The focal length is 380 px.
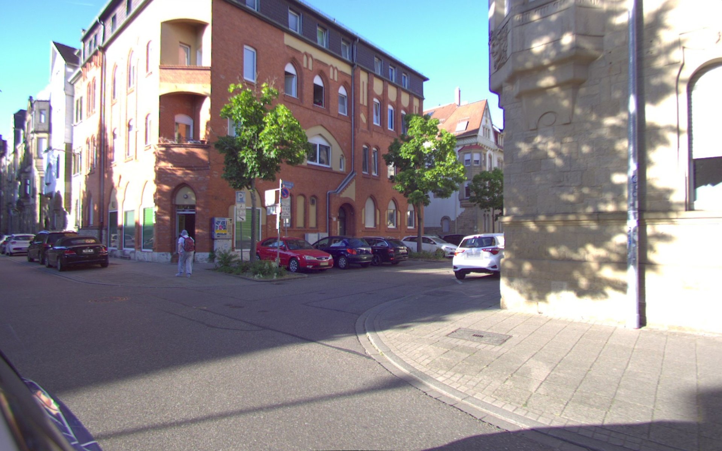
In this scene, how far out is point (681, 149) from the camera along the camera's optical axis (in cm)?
548

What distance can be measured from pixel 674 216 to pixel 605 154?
52.5 inches

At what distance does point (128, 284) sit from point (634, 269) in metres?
13.1

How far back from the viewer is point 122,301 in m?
8.79

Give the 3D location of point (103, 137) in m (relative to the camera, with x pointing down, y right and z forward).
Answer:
(-5.40, -16.22, 24.15)

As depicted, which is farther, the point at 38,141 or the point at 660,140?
the point at 38,141

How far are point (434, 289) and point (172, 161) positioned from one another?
14210 mm

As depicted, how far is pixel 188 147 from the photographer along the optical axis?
1815cm

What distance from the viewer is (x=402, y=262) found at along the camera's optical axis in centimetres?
1878

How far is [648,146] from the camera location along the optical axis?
5696 millimetres

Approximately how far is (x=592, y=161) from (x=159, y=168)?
59.5 ft

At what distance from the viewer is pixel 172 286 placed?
11.9 meters

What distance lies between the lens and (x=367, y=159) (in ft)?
89.9

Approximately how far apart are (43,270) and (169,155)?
23.8ft

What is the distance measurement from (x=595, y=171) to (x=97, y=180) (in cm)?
2758

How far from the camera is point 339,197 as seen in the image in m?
24.8

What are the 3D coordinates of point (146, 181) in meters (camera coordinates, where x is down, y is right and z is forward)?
(-2.13, -10.73, 19.28)

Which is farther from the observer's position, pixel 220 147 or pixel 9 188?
pixel 9 188

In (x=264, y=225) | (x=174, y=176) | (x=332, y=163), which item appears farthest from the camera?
(x=332, y=163)

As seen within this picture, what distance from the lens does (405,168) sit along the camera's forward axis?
2471cm

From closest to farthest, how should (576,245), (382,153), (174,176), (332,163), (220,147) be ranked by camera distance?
(576,245), (220,147), (174,176), (332,163), (382,153)

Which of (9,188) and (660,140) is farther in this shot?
(9,188)

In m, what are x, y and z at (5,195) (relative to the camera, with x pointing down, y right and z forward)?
(-4.32, -54.66, 58.70)
